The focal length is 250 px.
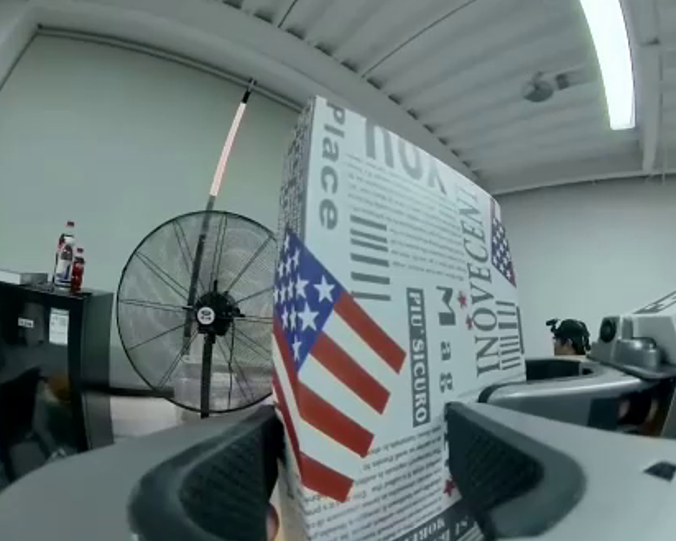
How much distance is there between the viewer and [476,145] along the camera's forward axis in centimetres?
208.4

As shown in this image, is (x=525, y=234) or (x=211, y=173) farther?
(x=525, y=234)

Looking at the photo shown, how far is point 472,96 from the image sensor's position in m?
1.547

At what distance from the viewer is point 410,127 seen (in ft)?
6.499

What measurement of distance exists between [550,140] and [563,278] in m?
1.296

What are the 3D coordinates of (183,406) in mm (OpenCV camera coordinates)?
(-588, 498, 781)

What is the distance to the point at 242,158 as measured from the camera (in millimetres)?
1496

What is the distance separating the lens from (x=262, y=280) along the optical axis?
3.041ft

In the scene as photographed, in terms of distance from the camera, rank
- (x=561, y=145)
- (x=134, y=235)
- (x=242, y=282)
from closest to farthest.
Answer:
(x=242, y=282) → (x=134, y=235) → (x=561, y=145)

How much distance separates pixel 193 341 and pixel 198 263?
0.292 meters

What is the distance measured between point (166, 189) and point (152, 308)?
31.86 inches

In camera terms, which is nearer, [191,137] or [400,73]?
[191,137]

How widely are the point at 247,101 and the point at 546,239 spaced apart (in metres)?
2.860

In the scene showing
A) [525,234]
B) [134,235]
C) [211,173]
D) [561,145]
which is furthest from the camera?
[525,234]

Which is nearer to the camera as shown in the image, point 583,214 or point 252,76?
point 252,76

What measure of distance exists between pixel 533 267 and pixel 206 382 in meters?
2.800

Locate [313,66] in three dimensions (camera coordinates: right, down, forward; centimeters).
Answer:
(-19.3, -140.9, 147.1)

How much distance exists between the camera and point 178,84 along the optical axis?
1243 mm

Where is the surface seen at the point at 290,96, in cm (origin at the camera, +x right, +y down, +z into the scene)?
(-35.6, -125.0, 159.8)

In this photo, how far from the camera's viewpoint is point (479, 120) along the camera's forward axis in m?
1.771

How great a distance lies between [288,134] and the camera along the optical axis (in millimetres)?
1663

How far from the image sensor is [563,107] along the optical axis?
4.200ft

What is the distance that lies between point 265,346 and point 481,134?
241.6 cm
